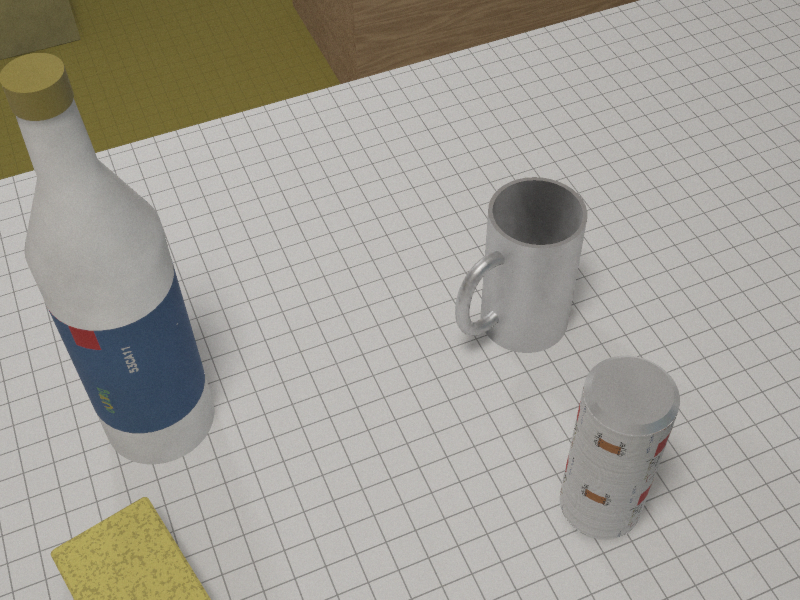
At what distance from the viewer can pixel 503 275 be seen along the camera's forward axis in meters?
0.683

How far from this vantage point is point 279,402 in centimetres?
71.5

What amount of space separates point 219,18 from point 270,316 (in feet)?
5.305

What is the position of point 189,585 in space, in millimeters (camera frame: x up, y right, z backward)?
(-170, -125, -598)

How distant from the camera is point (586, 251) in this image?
800 mm

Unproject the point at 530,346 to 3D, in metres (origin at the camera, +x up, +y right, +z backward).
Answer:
(-0.034, 0.095, -0.732)

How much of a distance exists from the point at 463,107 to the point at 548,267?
29.4cm

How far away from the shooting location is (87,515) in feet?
2.169

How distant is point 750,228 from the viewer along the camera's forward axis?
813 mm

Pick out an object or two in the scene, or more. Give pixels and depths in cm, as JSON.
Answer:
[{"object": "bottle", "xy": [107, 277], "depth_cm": 54.0}]

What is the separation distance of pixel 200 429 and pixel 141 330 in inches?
5.05

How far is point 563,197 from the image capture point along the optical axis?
0.691 m

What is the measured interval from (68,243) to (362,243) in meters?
0.317

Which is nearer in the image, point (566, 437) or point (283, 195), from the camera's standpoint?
point (566, 437)

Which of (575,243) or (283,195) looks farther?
(283,195)

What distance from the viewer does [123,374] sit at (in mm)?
602

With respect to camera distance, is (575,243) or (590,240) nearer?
(575,243)

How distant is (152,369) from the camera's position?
1.995 feet
